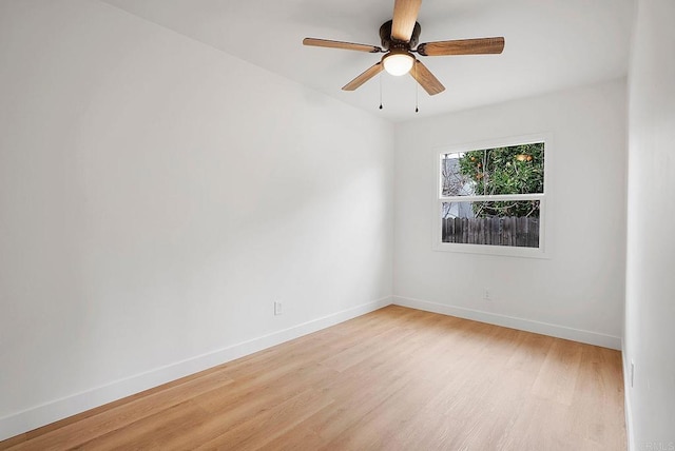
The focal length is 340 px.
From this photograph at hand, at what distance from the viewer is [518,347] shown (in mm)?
3270

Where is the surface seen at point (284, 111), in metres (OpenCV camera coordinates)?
(-0.52, -1.11, 3.33)

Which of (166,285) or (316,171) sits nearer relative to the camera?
(166,285)

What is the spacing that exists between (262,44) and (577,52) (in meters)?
2.50

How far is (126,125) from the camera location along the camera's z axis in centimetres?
231

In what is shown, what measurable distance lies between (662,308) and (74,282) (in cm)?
279

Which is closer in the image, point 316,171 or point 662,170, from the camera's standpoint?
point 662,170

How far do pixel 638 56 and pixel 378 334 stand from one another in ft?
9.69

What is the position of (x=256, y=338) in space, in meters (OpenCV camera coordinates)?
(-0.74, 1.03, 3.13)

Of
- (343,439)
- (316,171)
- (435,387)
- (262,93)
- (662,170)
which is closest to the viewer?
(662,170)

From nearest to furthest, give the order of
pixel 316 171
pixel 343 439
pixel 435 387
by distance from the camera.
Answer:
pixel 343 439
pixel 435 387
pixel 316 171

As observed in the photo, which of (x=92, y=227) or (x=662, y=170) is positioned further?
(x=92, y=227)

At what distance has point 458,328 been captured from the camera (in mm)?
3811

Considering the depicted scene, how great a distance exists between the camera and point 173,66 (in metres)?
2.54

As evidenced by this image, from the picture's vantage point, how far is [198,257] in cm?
270

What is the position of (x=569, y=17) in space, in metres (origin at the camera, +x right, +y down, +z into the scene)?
(1.54, -1.38, 2.28)

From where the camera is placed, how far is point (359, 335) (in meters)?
3.56

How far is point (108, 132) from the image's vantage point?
88.1 inches

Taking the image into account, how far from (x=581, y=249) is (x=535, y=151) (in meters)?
1.13

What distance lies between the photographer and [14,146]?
1904 mm

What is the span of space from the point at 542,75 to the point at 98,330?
4086mm

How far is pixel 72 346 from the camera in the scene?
210 centimetres

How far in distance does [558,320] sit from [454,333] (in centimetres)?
106
